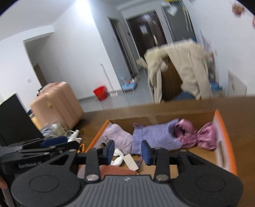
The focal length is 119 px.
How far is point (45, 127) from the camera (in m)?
0.450
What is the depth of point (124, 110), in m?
0.549
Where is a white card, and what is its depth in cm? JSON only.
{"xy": [130, 161], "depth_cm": 26.5}
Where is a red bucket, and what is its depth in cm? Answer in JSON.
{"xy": [100, 92], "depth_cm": 289.8}
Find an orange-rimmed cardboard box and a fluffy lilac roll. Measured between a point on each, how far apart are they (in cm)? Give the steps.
Orange-rimmed cardboard box: at (226, 143), depth ~ 16.4 cm
Fluffy lilac roll: at (117, 138), depth ~ 31.7 cm
Offset in the image plane ~ 21.7 cm
Depth offset = 31.7 - 16.4 = 15.3 cm
Distance = sqrt(offset in the image plane**2 + depth offset**2) = sqrt(21.7**2 + 15.3**2) = 26.6 cm
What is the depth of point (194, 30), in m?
1.789
